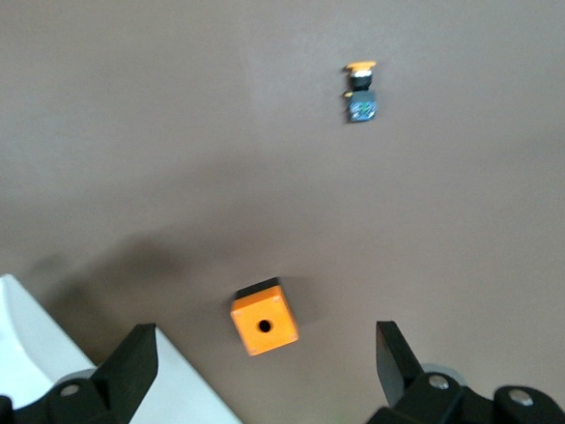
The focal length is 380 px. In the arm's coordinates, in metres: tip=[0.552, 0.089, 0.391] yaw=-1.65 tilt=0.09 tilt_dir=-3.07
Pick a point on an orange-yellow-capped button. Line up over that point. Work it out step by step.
Orange-yellow-capped button: pixel (361, 91)
Where the gripper would land: (277, 179)
Offset right in the picture ≈ 0.118 m
Offset up in the picture ≈ 0.125 m
Picture right, in the arm's axes = (cos(yaw), sin(yaw)) = (cos(-1.65), sin(-1.65)) = (-0.079, -0.997)
Picture up, in the arm's axes = (-sin(yaw), cos(yaw)) = (0.997, -0.079)
Move = offset right · picture right + offset up · picture up = 0.118 · (-0.079, -0.997) + 0.125 · (0.997, -0.079) = (0.115, -0.128) m
Target = tip + move = (0.552, 0.089) + (0.115, -0.128) = (0.667, -0.039) m
Distance to move = √(0.115² + (-0.128)²) = 0.172 m
Lined up before moving (within 0.02 m)? 0.172 ≥ 0.02, so no
